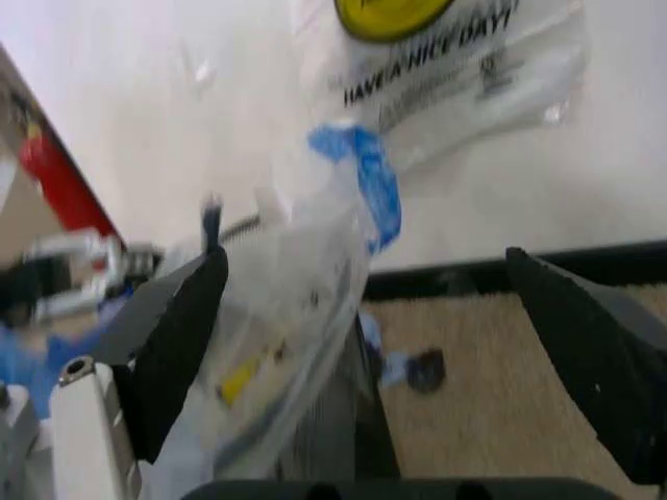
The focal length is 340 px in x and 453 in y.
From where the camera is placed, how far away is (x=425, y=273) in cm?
56.6

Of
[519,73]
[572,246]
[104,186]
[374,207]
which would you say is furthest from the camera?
[104,186]

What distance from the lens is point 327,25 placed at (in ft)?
1.363

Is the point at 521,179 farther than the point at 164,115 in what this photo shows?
No

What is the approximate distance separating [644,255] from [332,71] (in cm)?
44.1

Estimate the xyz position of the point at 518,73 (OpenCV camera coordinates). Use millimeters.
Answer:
(219, -155, 391)

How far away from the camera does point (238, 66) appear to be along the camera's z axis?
51.5 cm

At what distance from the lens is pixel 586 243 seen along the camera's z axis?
0.458 meters

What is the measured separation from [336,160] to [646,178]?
1.277 ft

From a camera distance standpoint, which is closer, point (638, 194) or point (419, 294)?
point (638, 194)

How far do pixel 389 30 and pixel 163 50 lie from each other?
1.239 feet

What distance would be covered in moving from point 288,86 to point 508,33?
0.290 metres

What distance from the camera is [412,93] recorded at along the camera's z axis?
0.427 m

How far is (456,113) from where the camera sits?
0.431 metres

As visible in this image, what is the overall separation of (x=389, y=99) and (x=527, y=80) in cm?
16.0

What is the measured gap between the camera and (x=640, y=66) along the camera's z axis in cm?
35.5

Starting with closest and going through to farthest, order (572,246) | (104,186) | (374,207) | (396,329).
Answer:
(374,207)
(572,246)
(396,329)
(104,186)

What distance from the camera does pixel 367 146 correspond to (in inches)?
12.61

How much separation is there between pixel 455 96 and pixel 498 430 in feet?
1.028

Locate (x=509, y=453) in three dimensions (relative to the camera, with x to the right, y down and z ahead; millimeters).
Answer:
(207, 176, 389)

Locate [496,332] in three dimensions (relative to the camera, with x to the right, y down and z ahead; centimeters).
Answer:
(24.4, 9.0, 49.5)

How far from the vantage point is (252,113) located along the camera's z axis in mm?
544

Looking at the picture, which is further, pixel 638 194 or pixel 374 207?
pixel 638 194
